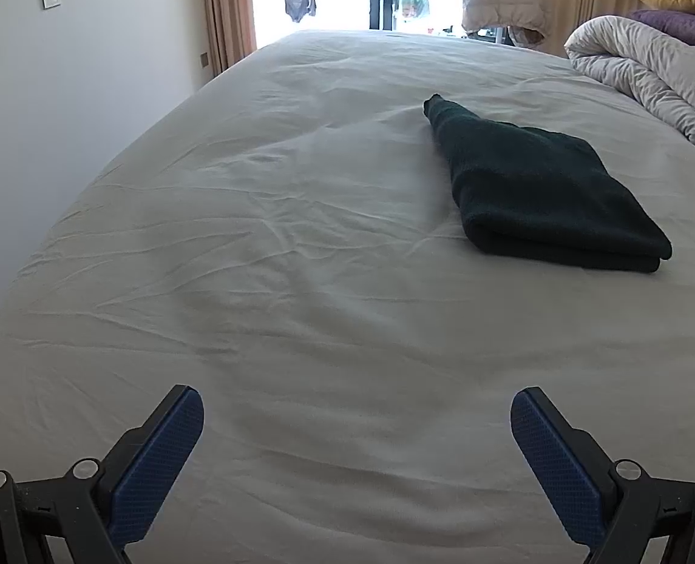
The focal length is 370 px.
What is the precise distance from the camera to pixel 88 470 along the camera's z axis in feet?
0.203

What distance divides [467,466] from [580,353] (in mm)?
112

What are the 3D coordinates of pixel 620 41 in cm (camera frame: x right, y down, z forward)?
(91.5, -81.5, 81.0)

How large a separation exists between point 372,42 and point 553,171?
95.4 centimetres

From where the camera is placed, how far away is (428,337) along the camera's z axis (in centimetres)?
21.5

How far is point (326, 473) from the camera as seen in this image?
15.8cm

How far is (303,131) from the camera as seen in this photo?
43.9 centimetres

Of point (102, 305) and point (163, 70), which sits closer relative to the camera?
point (102, 305)

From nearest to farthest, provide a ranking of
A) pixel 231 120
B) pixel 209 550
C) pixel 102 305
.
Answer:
pixel 209 550
pixel 102 305
pixel 231 120

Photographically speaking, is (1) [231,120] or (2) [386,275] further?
(1) [231,120]

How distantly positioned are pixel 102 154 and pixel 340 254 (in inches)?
57.17

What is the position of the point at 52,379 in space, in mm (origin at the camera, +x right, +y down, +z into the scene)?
(-191, 63, 181)

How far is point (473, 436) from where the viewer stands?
17.0cm

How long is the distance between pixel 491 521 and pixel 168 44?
213.0 centimetres

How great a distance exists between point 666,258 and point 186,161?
51.3 centimetres

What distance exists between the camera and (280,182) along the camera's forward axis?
0.341 metres

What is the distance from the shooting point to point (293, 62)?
750 millimetres

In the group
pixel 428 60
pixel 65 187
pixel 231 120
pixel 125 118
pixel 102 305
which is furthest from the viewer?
pixel 125 118

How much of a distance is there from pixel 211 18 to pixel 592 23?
2040 millimetres

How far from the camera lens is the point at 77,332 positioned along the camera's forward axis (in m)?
0.209

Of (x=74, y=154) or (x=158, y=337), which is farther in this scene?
(x=74, y=154)

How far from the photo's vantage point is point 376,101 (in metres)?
0.535

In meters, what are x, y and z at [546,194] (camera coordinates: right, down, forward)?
(0.174, -0.077, 0.290)
